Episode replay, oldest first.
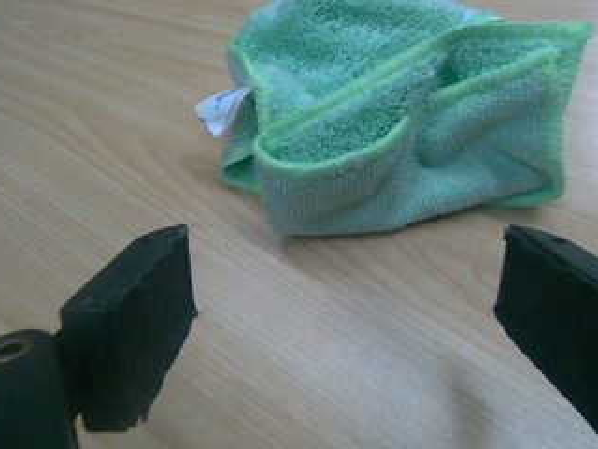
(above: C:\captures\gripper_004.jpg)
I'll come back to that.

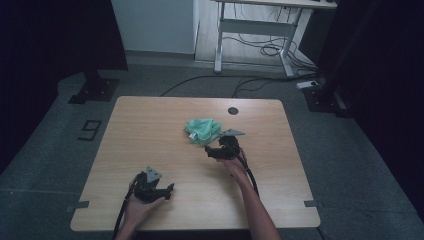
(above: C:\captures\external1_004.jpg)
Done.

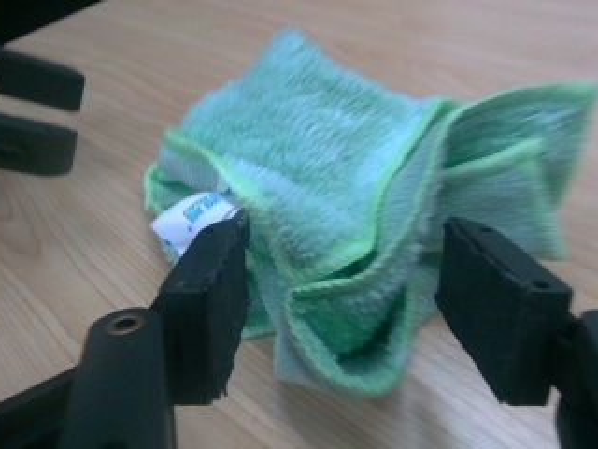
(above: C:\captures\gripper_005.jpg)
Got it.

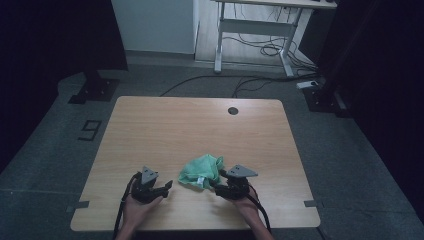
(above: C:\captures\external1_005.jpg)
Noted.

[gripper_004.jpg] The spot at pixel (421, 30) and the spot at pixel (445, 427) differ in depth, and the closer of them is the spot at pixel (445, 427).
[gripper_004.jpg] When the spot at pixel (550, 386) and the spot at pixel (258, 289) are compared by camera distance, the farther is the spot at pixel (258, 289).
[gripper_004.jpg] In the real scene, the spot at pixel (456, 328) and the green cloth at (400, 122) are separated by 7.3 centimeters, point to point.
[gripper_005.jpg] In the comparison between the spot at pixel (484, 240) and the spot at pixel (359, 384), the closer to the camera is the spot at pixel (484, 240).
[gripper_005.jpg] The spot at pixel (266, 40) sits 33.3 centimeters from the camera.
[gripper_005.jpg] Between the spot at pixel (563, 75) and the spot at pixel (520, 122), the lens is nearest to the spot at pixel (520, 122).
